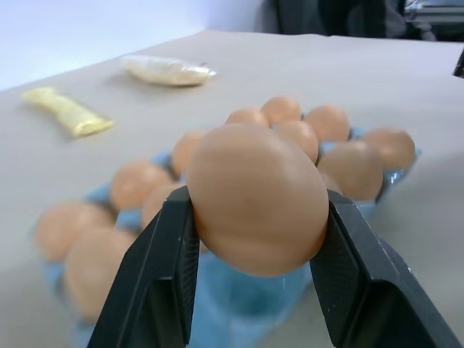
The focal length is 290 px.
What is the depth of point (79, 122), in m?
0.35
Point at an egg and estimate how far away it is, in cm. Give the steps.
Pixel: (257, 188)
Edge pixels: (192, 159), (320, 244)
Size in pixels = √((320 − 192)² + (244 − 159)²) = 154 px
True size ≈ 4.3 cm
Distance = focal length × true size ÷ size in pixels = 290 × 4.3 ÷ 154 = 8.1 cm
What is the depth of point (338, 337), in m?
0.07
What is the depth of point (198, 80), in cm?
46.1
